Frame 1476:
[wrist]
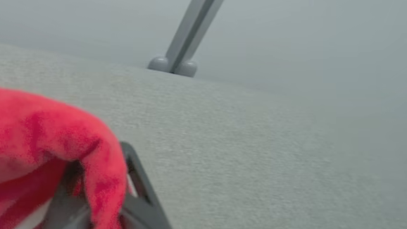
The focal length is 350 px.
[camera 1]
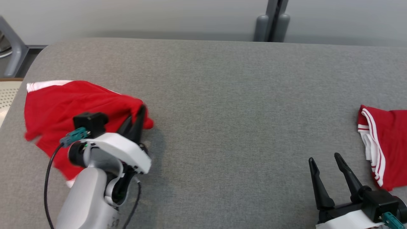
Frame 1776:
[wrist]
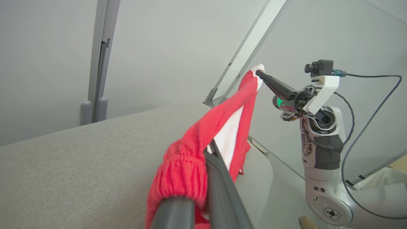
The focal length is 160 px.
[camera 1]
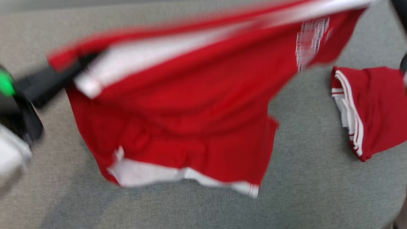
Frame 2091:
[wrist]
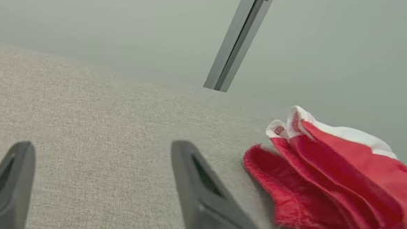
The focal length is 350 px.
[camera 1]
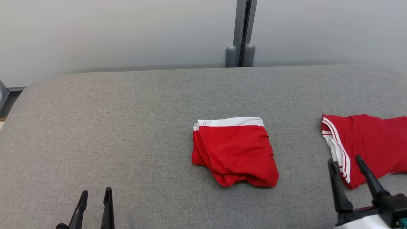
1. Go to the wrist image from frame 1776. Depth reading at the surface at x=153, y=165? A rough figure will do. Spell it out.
three hundred forty-one millimetres
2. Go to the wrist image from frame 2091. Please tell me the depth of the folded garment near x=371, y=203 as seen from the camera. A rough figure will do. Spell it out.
two hundred forty-three millimetres
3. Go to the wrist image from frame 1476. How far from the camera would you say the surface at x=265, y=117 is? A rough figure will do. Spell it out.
three hundred fifty-one millimetres
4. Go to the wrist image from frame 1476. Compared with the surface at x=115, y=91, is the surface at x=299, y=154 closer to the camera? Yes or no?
no
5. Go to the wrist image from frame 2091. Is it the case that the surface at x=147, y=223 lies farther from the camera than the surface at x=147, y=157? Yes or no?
no
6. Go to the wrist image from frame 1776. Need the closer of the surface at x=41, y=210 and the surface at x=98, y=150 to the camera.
the surface at x=41, y=210
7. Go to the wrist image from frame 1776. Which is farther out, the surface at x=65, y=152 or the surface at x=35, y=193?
the surface at x=65, y=152
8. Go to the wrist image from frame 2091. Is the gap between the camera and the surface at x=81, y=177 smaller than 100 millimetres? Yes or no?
no
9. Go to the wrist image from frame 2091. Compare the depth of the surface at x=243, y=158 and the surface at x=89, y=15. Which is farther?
the surface at x=89, y=15
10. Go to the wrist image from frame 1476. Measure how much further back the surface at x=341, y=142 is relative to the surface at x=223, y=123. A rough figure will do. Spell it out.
seventy-four millimetres
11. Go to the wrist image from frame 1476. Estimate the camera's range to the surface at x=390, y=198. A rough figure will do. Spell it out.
three hundred fifty-six millimetres
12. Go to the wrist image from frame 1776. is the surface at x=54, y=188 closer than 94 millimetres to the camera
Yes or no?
no
